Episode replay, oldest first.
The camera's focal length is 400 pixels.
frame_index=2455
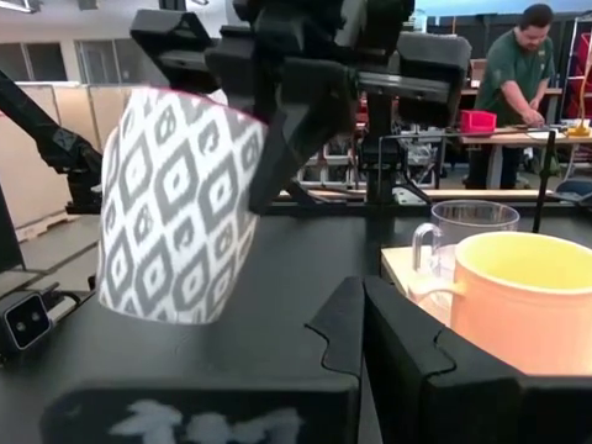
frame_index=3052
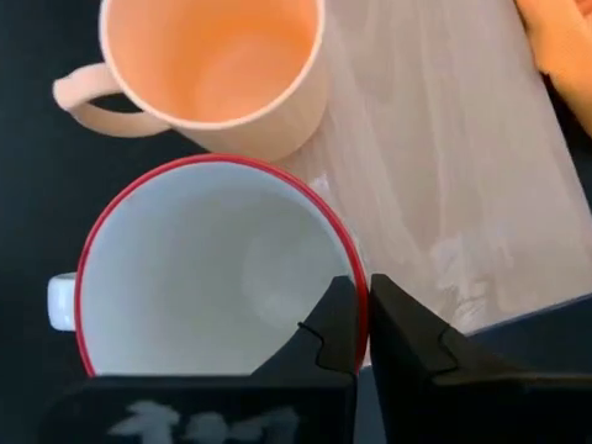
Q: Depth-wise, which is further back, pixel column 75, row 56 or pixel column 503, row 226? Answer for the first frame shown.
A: pixel column 75, row 56
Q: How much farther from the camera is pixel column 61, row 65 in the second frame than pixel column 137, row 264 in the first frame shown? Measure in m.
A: 0.120 m
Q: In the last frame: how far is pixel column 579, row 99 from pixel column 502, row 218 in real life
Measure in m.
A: about 0.081 m
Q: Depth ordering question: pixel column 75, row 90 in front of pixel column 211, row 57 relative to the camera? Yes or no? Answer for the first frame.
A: no
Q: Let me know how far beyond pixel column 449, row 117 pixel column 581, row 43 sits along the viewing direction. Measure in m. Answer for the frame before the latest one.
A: about 3.353 m
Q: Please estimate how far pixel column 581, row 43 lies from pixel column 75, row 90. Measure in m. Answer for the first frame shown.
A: about 4.665 m
